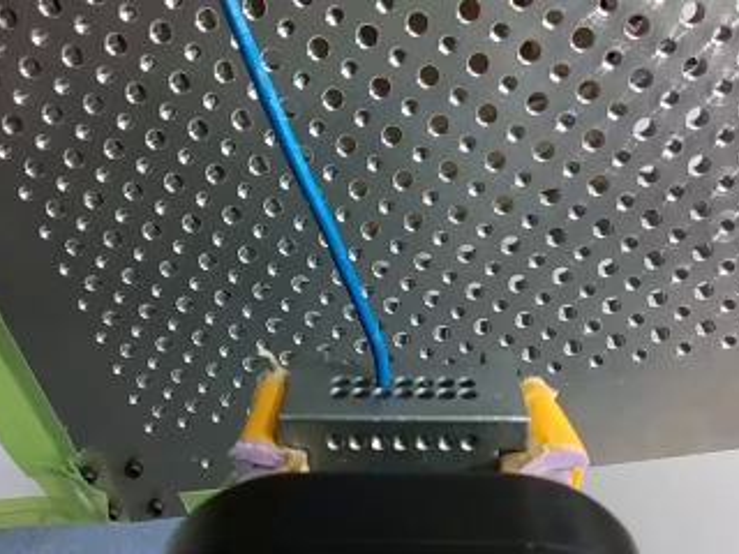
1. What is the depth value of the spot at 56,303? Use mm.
It's about 353 millimeters away.
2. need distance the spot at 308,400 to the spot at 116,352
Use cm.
About 27.6 centimeters apart.
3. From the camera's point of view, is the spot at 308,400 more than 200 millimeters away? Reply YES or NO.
NO
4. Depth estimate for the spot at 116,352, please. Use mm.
I'd estimate 364 millimeters.
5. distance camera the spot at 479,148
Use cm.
Somewhere near 29.1 centimeters.
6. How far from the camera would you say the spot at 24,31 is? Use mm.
About 291 millimeters from the camera.
